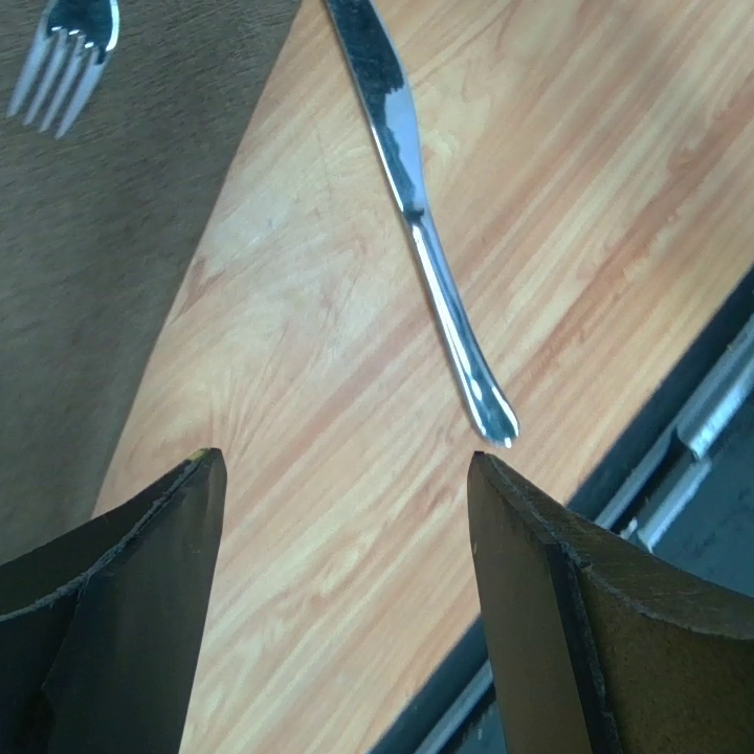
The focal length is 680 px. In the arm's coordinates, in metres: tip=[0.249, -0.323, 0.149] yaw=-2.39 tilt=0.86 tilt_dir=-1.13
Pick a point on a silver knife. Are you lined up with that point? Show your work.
Silver knife: at (369, 48)
Spot straight below the gripper: (238, 406)
Error right in the picture ≈ 0.052 m
Error up in the picture ≈ 0.145 m
Picture right, in the arm's axes = (cos(yaw), sin(yaw)) = (cos(-2.39), sin(-2.39)) = (-0.731, -0.683)
Picture up, in the arm's axes = (-sin(yaw), cos(yaw)) = (0.683, -0.731)
Move = error right × picture right + error up × picture up = 0.052 × (-0.731, -0.683) + 0.145 × (0.683, -0.731) = (0.061, -0.142) m
New position = tip + move = (0.249, -0.323) + (0.061, -0.142) = (0.310, -0.465) m
Distance to move = √(0.061² + (-0.142)²) = 0.155 m
Lined up (within 0.02 m)? 0.155 ≥ 0.02, so no
